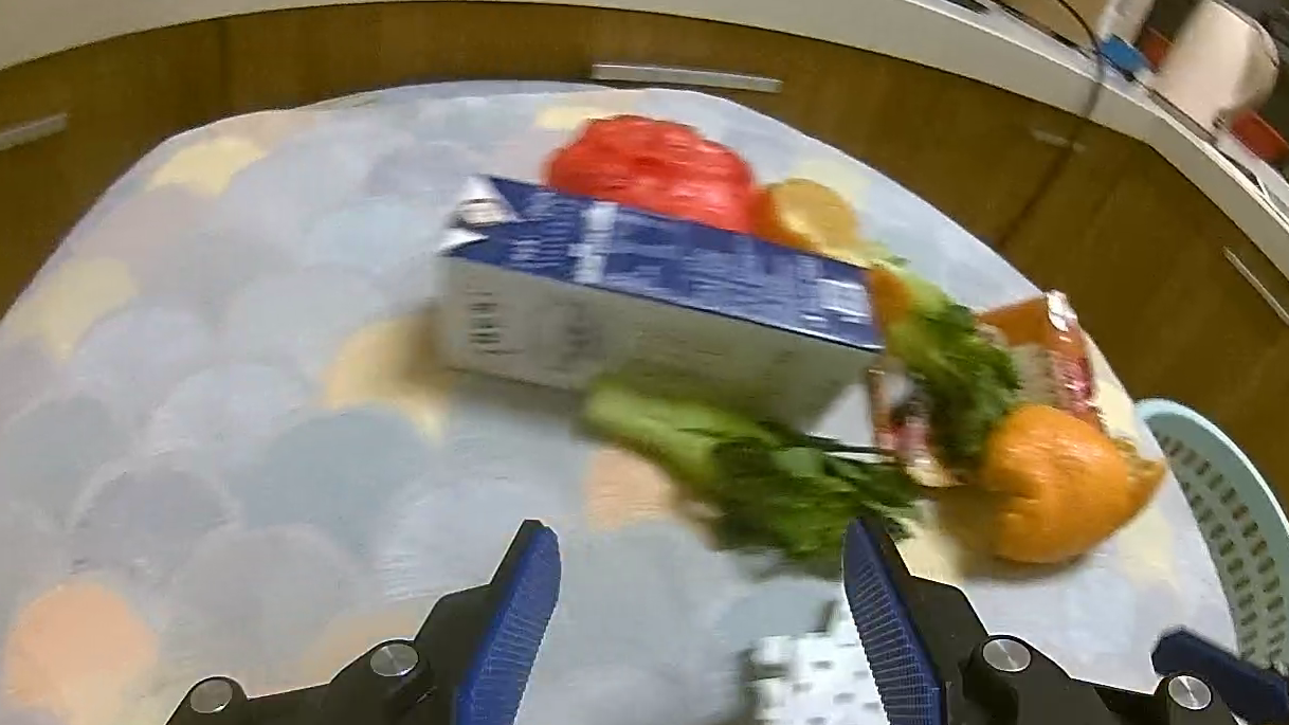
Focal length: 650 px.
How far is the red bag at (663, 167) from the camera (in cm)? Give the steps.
Actual span ≈ 7.6 cm
Endpoints: (569, 145), (756, 189)
Apparent span = √((756 − 569)² + (189 − 145)²) = 192 px
Depth = focal length × actual span / apparent span = 650 × 7.6 / 192 = 25.7 cm
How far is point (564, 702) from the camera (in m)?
0.148
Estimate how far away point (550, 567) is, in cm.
11.6
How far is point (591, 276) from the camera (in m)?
0.175
